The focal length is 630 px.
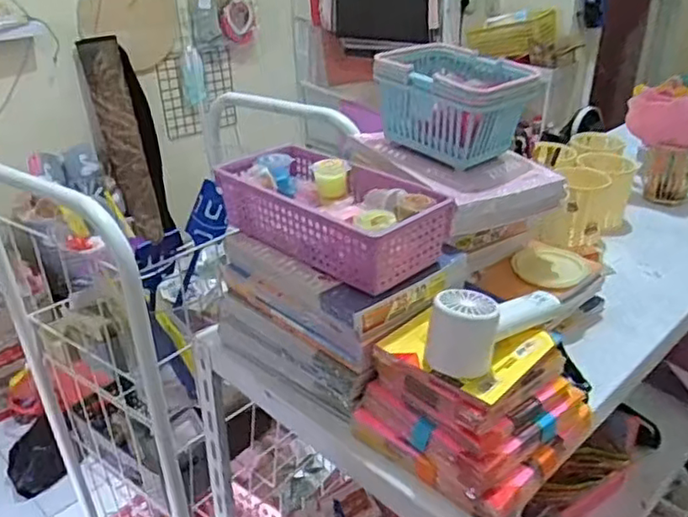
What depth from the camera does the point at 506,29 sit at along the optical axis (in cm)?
205.7

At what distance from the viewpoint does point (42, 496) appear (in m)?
1.88

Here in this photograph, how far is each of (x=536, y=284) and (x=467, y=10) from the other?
183.7 cm

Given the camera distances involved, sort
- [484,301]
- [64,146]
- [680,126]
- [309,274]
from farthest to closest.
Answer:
1. [64,146]
2. [680,126]
3. [309,274]
4. [484,301]

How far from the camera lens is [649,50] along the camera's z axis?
2.54m

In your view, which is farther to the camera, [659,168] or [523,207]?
[659,168]

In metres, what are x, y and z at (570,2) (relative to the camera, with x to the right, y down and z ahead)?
(0.709, -0.799, 1.985)

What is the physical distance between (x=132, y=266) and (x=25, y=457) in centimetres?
150.6

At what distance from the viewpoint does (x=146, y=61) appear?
8.294 ft

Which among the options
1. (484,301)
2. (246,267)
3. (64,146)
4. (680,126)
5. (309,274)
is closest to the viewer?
(484,301)

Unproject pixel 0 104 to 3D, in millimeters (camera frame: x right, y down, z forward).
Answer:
(-1199, -536, 2214)

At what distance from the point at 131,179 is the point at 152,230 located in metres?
0.21

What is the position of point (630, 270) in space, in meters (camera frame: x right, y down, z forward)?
(0.390, 0.017, 0.865)

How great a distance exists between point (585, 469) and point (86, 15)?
2.22 meters

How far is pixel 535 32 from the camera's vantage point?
198.3 cm

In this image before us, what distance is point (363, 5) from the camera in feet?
7.26

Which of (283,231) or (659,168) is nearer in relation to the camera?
(283,231)

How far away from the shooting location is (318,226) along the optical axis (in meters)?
0.59

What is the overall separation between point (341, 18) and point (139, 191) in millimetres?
1043

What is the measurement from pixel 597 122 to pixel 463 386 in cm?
81.3

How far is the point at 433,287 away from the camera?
62.5cm

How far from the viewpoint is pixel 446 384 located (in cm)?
52.4

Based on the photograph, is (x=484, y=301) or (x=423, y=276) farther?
(x=423, y=276)
